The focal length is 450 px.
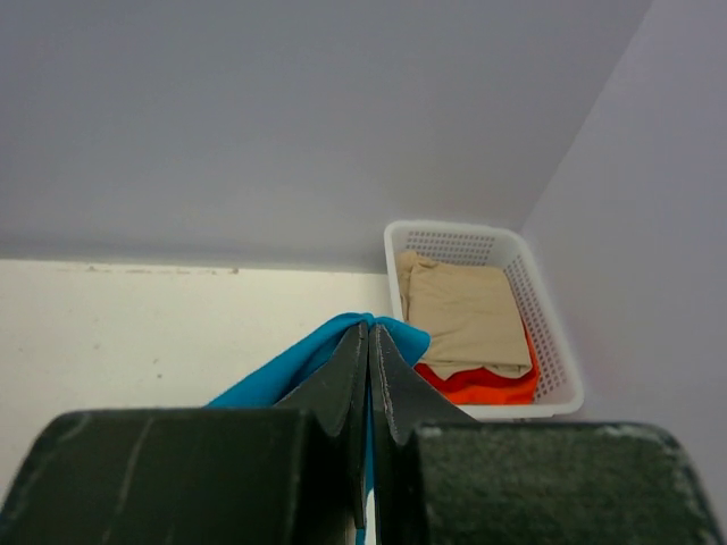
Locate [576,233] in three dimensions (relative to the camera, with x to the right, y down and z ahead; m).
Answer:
(0.302, -0.069, 0.659)

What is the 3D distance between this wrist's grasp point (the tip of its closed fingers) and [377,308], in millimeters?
632

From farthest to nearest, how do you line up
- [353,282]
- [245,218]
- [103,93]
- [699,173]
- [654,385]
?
[353,282], [245,218], [103,93], [654,385], [699,173]

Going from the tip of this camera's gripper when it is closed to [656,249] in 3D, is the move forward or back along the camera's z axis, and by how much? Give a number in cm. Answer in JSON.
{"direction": "forward", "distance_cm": 36.8}

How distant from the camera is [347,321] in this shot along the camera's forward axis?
14.7 cm

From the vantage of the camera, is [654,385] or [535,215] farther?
[535,215]

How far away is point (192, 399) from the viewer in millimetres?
630

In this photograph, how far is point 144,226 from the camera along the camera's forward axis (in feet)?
2.38

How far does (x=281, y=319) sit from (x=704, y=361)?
0.57 metres

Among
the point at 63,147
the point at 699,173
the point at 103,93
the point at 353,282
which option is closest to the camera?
the point at 699,173

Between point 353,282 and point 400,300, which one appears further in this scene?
point 353,282

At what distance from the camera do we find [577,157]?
2.168ft

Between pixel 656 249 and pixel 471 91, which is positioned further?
pixel 471 91

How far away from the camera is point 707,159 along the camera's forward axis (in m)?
0.46

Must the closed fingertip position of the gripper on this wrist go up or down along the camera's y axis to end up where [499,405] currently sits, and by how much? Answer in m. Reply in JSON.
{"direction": "down", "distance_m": 0.156}

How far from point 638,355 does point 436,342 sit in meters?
0.26

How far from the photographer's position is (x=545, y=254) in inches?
29.01

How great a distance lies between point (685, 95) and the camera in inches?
19.08

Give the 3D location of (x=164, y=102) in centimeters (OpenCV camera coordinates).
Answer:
(-26.8, -22.7, 56.9)

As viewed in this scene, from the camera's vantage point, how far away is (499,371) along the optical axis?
25.77 inches

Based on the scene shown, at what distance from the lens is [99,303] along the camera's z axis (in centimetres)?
69.8

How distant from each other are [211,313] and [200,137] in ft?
0.90

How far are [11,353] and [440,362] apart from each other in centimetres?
61.3

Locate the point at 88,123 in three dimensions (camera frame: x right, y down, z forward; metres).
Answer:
(-0.374, -0.206, 0.580)

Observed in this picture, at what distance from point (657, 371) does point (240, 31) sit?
2.037ft

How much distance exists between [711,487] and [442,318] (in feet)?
1.24

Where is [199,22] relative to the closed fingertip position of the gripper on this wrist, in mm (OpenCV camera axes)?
(-195, -310, 351)
